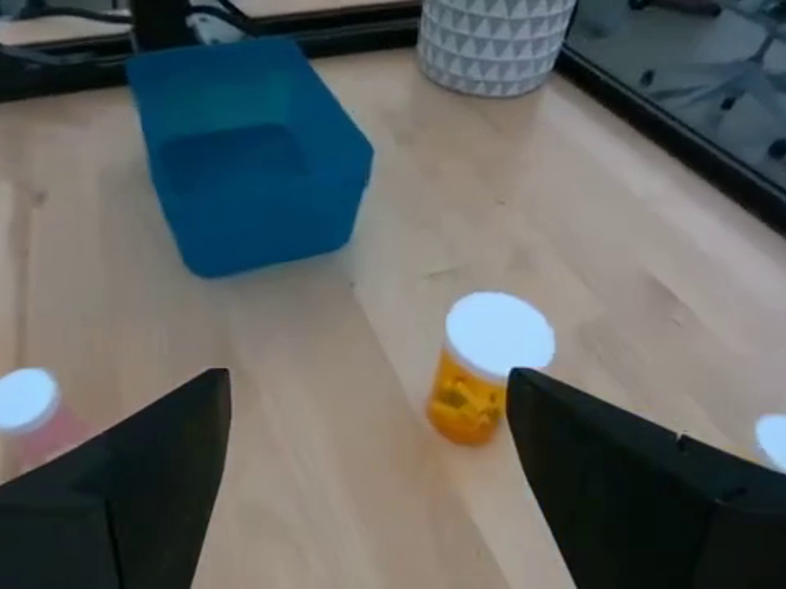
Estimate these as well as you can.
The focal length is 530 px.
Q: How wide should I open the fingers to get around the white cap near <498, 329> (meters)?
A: I'd say 0.043 meters.
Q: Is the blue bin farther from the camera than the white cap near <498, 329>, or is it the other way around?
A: Looks like the blue bin.
